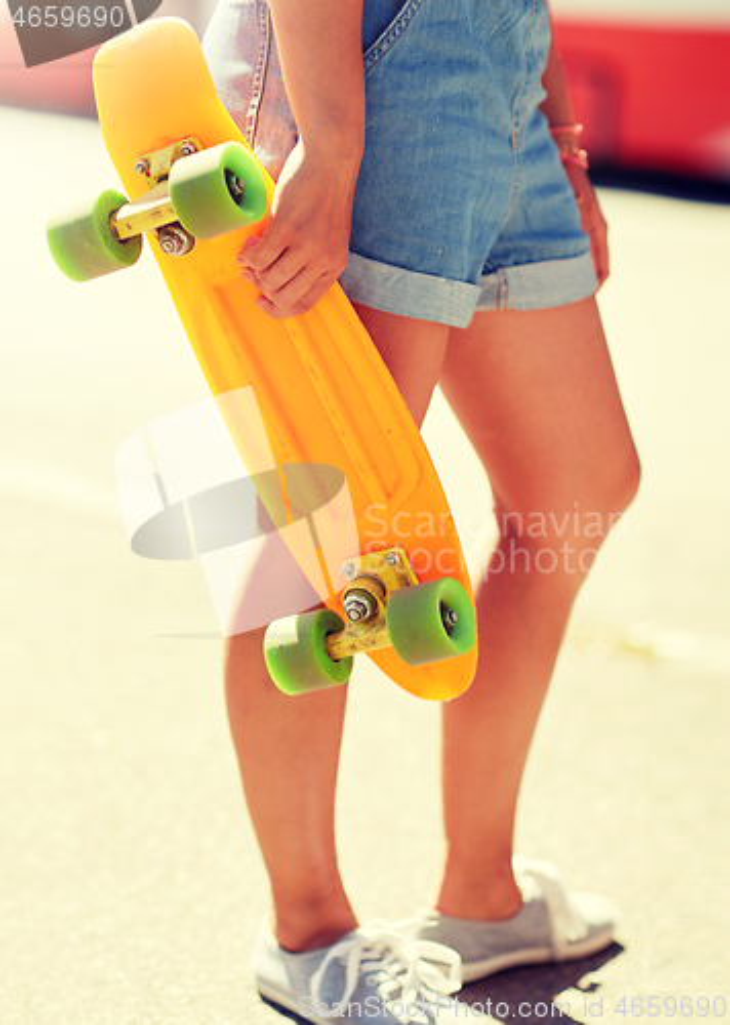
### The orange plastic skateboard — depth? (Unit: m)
1.3 metres

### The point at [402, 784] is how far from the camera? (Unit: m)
1.7 metres

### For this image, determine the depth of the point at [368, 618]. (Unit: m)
1.2 metres

